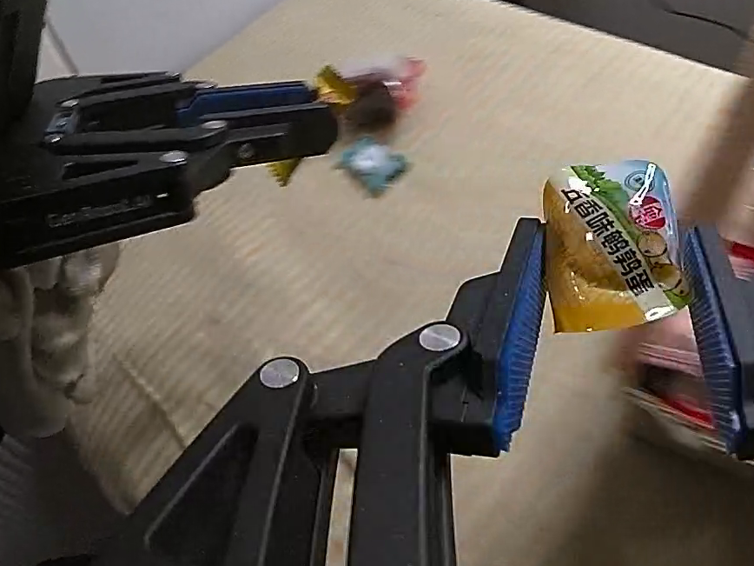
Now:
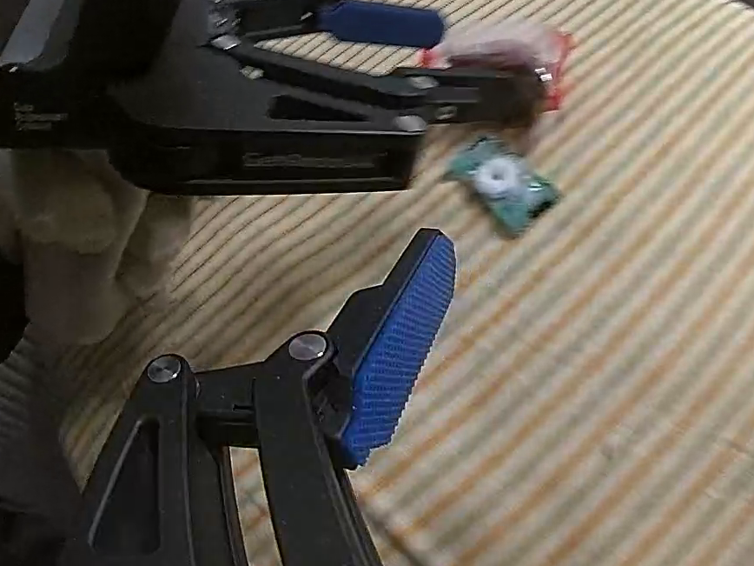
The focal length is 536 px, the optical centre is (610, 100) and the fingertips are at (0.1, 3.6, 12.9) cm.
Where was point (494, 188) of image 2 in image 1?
[365, 166]
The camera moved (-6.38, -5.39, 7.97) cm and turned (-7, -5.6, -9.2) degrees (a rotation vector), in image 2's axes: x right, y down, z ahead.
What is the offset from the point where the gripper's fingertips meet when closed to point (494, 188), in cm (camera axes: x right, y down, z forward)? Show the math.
Same point in image 1: (365, 166)
Lens distortion: large, but it has little effect on this depth
With the camera's turn undone = (365, 166) rotated by (7, 5.6, 9.2) degrees = (424, 65)
Parallax in y = 65 - 188 = -123 px
Pixels from centre = 65 - 100 = -35 px
Depth = (focal length · move down - pixels from centre · move ahead) / parallax = (536 · (-5.39) - (-35) · 7.97) / (-123) = (-2889.04 - (-278.95)) / (-123) = -2610.09 / (-123) = 21.2 cm
Right of the camera ≈ -4.7 cm
Down from the camera ≈ 3.6 cm
From the fingertips = (right, down, depth) - fingertips = (-4.7, 3.6, 21.2) - (0.1, 3.6, 12.9) = (-4.8, 0.0, 8.3) cm
Between the fingers? no
